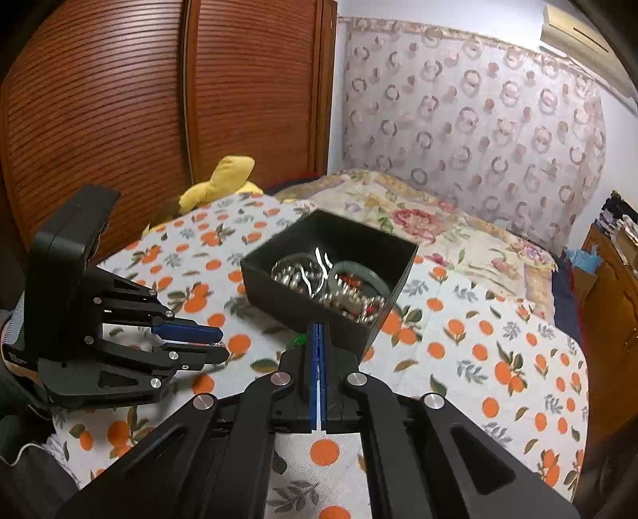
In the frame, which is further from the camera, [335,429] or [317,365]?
[317,365]

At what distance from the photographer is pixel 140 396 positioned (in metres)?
0.100

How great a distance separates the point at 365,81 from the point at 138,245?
2193 millimetres

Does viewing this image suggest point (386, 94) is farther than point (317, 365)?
Yes

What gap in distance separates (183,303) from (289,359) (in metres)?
0.199

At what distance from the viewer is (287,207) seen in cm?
42.2

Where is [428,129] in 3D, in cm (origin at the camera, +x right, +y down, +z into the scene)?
(89.0, -112.2, 159.7)

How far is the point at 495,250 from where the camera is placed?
0.895 m

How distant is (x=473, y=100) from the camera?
4.045ft

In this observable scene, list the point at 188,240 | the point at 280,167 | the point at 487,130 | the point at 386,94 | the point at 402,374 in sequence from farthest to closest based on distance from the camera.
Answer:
the point at 386,94, the point at 487,130, the point at 280,167, the point at 188,240, the point at 402,374

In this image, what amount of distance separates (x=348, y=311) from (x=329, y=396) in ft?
0.471

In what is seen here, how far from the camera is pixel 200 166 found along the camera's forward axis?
0.787 metres

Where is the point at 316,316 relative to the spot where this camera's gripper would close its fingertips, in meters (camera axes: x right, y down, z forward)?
(-0.002, 0.000, 0.059)

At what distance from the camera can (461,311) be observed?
0.247 meters

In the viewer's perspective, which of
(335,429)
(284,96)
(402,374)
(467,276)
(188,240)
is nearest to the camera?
(335,429)

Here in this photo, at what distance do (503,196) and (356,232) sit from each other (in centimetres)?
193.2

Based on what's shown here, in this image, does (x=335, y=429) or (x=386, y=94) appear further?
(x=386, y=94)

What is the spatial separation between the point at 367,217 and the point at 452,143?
125.7 cm

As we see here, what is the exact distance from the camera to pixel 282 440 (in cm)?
14.5

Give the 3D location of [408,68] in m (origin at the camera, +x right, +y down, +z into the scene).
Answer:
(0.732, -1.618, 1.382)

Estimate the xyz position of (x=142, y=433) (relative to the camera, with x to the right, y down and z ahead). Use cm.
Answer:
(-14.3, 13.4, 12.7)

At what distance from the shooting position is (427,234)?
95.4 cm

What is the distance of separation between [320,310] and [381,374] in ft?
0.259

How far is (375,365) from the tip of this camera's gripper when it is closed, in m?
0.096

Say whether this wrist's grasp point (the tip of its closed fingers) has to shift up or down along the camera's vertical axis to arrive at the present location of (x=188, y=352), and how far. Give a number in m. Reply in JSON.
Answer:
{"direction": "down", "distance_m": 0.023}

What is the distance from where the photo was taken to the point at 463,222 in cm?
106.8

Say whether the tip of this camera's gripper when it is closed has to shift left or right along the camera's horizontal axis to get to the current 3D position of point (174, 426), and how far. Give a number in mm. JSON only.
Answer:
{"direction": "left", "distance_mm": 43}
